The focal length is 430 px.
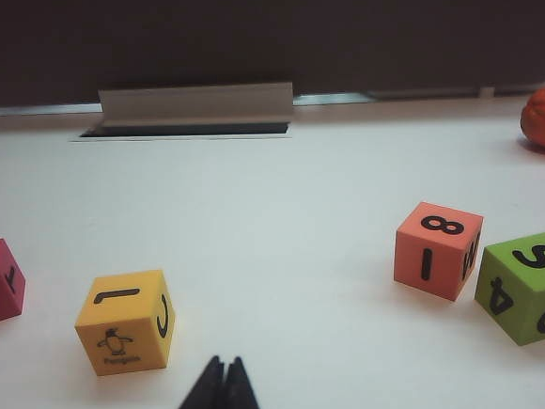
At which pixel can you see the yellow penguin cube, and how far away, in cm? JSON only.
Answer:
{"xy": [126, 322], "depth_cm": 28.0}

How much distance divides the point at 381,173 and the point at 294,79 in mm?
304

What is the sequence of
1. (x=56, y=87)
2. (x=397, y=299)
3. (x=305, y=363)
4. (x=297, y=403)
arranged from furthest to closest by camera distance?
(x=56, y=87) → (x=397, y=299) → (x=305, y=363) → (x=297, y=403)

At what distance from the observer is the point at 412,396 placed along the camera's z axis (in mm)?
269

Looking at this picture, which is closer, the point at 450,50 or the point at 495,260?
the point at 495,260

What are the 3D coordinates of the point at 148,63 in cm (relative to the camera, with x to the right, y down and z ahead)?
(-22.7, -25.9, 78.9)

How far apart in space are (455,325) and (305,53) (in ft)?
1.772

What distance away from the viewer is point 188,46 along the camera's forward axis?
29.73 inches

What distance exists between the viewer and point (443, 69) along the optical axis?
27.57 inches

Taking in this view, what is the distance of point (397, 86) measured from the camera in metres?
0.729

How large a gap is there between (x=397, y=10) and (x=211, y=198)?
42.0 cm

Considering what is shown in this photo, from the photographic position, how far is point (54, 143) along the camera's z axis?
0.743 metres

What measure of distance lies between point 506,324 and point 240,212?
0.915 feet

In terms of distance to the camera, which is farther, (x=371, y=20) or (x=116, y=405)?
(x=371, y=20)

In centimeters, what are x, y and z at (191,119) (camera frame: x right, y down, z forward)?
(-14.9, -15.5, 78.1)

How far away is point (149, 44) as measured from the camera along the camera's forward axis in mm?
768

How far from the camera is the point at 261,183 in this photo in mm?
535

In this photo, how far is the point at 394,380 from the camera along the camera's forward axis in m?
0.279
